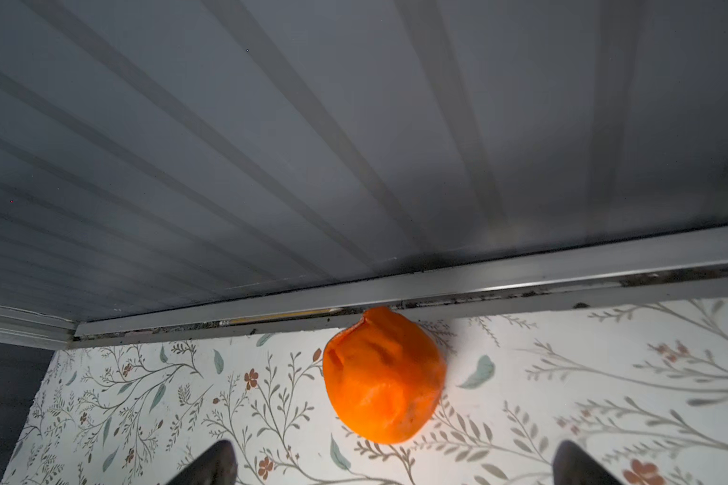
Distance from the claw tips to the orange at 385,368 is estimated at 0.073 meters.
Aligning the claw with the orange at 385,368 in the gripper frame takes 0.004 meters to the left and 0.027 meters down.
